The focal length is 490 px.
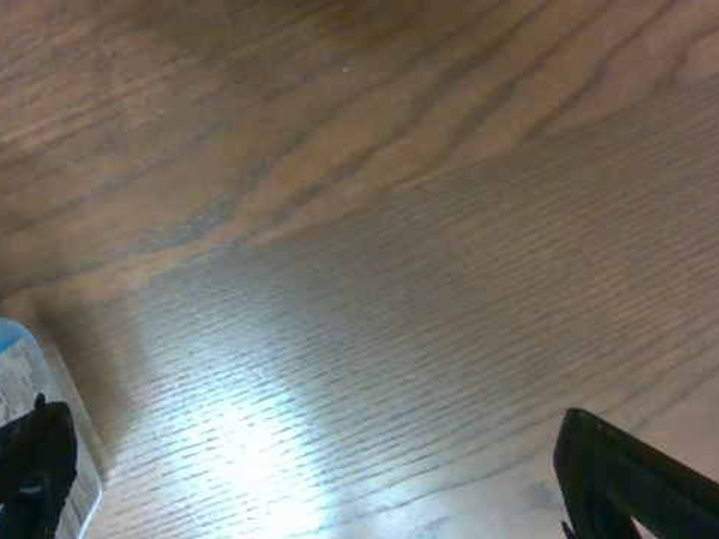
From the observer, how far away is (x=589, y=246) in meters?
0.255

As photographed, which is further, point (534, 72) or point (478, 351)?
point (478, 351)

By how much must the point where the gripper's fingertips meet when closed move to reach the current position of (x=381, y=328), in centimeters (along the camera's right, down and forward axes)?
(1.9, -0.5, 15.5)

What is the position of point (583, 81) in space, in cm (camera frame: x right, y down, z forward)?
(10.5, -8.9, 23.7)

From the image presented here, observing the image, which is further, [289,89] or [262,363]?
[262,363]

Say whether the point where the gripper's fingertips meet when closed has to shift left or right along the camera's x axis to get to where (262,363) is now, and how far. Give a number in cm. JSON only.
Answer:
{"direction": "left", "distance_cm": 4.1}

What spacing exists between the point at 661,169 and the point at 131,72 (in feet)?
0.844

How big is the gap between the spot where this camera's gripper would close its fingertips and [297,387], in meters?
0.159

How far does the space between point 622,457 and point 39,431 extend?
96mm

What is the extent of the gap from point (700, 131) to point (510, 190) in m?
0.097

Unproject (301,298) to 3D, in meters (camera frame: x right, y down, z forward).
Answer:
(-0.029, 0.014, 0.241)

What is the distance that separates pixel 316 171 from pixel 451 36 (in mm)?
86

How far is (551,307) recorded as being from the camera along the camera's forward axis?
25.9 cm

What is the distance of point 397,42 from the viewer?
0.729ft

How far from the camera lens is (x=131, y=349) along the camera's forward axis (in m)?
0.234

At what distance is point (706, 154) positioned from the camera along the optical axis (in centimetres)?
25.3

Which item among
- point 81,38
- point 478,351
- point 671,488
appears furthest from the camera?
point 478,351

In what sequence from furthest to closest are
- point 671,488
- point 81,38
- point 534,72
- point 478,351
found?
1. point 478,351
2. point 534,72
3. point 81,38
4. point 671,488

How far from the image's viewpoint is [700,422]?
11.23 inches

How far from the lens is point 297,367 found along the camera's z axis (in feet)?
0.813

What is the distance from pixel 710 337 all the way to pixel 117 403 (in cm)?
31.4

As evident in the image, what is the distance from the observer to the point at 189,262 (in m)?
0.230

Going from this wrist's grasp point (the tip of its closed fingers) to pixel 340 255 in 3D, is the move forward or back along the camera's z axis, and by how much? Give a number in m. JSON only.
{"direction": "forward", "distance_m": 0.144}

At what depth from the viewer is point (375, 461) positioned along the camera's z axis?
10.40 inches

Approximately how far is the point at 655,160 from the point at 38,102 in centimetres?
29.4

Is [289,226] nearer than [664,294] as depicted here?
Yes

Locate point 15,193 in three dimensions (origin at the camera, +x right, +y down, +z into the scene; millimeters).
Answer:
(-161, -36, 212)
